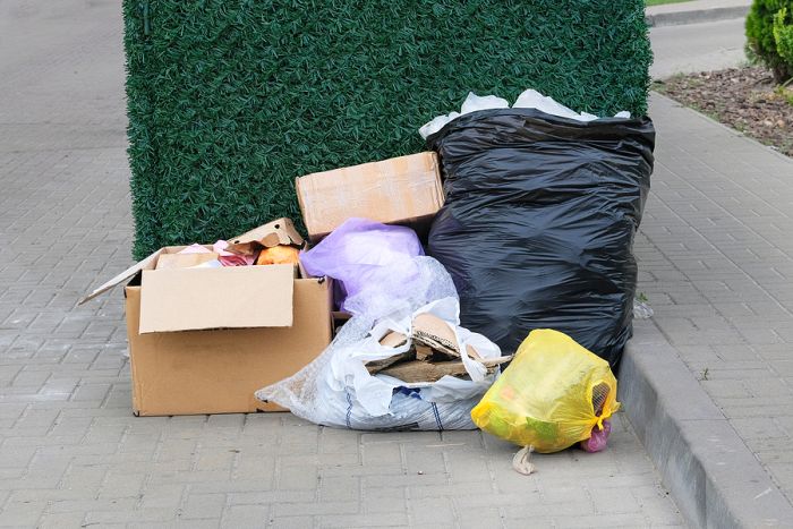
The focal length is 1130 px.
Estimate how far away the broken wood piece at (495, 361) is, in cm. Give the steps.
Endpoints: (479, 362), (513, 357)
Actual size ≈ 13.1 cm
Size in the image = √((513 − 479)² + (362 − 357)²) = 34 px
Distance from the camera = focal length × actual size / size in the image = 1130 × 13.1 / 34 = 435.4 cm
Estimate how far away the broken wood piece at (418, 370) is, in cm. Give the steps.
Endpoints: (379, 373), (466, 371)
Actual size ≈ 33.4 cm
Size in the image = √((466 − 379)² + (373 − 371)²) = 87 px
Distance from the camera = focal length × actual size / size in the image = 1130 × 33.4 / 87 = 433.8 cm
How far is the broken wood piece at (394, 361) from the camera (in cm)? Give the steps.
Endpoints: (367, 369), (416, 352)
Actual size ≈ 20.2 cm
Size in the image = √((416 − 367)² + (369 − 352)²) = 52 px
Distance from the camera = focal length × actual size / size in the image = 1130 × 20.2 / 52 = 439.0 cm
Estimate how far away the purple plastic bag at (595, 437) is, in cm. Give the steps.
Endpoints: (609, 421), (584, 451)
Actual size ≈ 14.5 cm
Size in the image = √((609 − 584)² + (451 − 421)²) = 39 px
Distance from the camera = focal length × actual size / size in the image = 1130 × 14.5 / 39 = 420.1 cm
